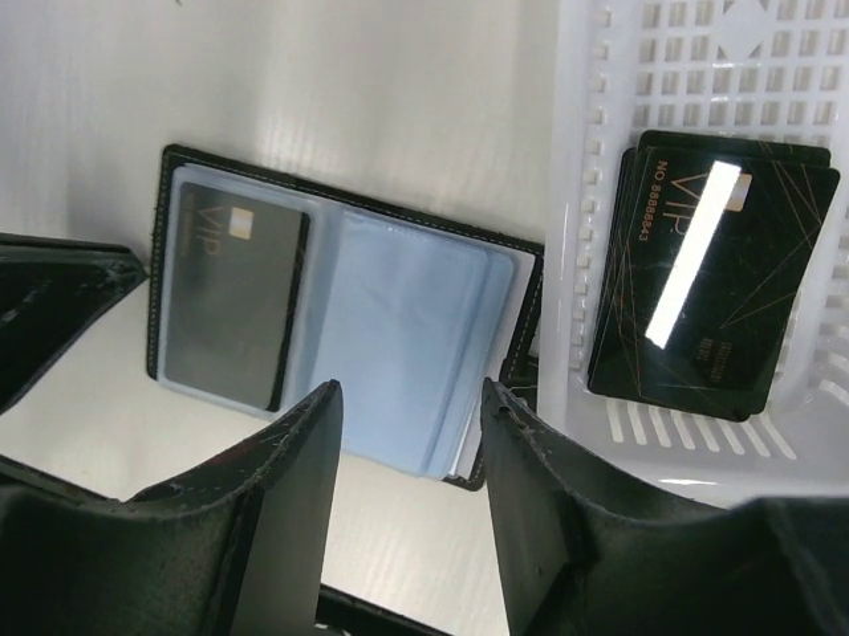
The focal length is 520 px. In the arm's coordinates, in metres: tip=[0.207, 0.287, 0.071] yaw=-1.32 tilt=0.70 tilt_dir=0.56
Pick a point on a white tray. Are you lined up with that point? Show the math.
White tray: at (756, 69)
Going straight down, the gripper lands at: (443, 352)
Error right in the image ~ 0.093 m
Error up in the image ~ 0.094 m
Image right, in the arm's axes = (cos(yaw), sin(yaw)) = (cos(-1.32), sin(-1.32)) = (0.248, -0.969)
Image up, in the arm's axes = (-sin(yaw), cos(yaw)) = (0.969, 0.248)
Move = error right * image right + error up * image up = 0.093 * (0.248, -0.969) + 0.094 * (0.969, 0.248) = (0.114, -0.067) m
Goal = tip + move = (0.207, 0.287) + (0.114, -0.067) = (0.321, 0.220) m
Length of the move = sqrt(0.114**2 + (-0.067)**2) = 0.132 m
Lined up (within 0.02 m)? 0.132 >= 0.02, so no
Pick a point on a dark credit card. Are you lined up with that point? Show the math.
Dark credit card: at (236, 251)
Going straight down, the gripper lands at: (443, 352)
Error right in the image ~ -0.083 m
Error up in the image ~ 0.035 m
Image right, in the arm's axes = (cos(yaw), sin(yaw)) = (cos(-1.32), sin(-1.32)) = (0.248, -0.969)
Image up, in the arm's axes = (-sin(yaw), cos(yaw)) = (0.969, 0.248)
Move = error right * image right + error up * image up = -0.083 * (0.248, -0.969) + 0.035 * (0.969, 0.248) = (0.013, 0.089) m
Goal = tip + move = (0.207, 0.287) + (0.013, 0.089) = (0.220, 0.376) m
Length of the move = sqrt(0.013**2 + 0.089**2) = 0.090 m
Lined up (within 0.02 m)? 0.090 >= 0.02, so no
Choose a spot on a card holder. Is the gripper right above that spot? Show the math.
Card holder: at (320, 284)
Going straight down, the gripper lands at: (443, 352)
Error right in the image ~ -0.048 m
Error up in the image ~ 0.023 m
Image right, in the arm's axes = (cos(yaw), sin(yaw)) = (cos(-1.32), sin(-1.32)) = (0.248, -0.969)
Image up, in the arm's axes = (-sin(yaw), cos(yaw)) = (0.969, 0.248)
Move = error right * image right + error up * image up = -0.048 * (0.248, -0.969) + 0.023 * (0.969, 0.248) = (0.010, 0.052) m
Goal = tip + move = (0.207, 0.287) + (0.010, 0.052) = (0.217, 0.339) m
Length of the move = sqrt(0.010**2 + 0.052**2) = 0.053 m
Lined up (within 0.02 m)? 0.053 >= 0.02, so no
